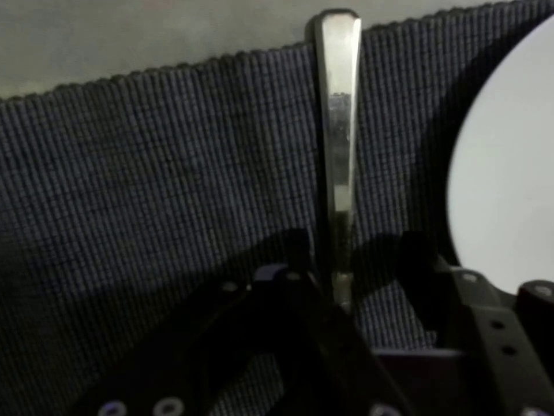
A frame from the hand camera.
Prompt: Estimate the distance between the camera and the spot at pixel <453, 302>. Answer in m. Format: JSON
Response: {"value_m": 0.118}

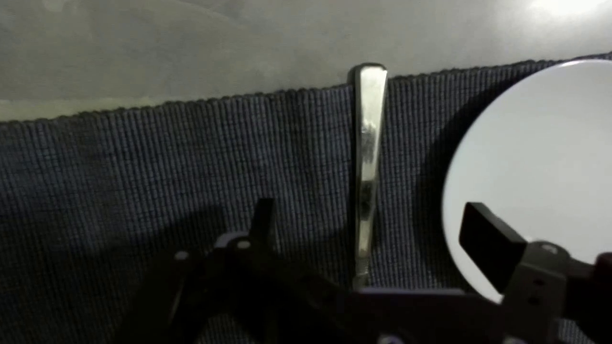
Prompt: Estimate the distance between the camera and the fork near <369, 144>. Answer in m. Format: JSON
Response: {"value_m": 0.178}

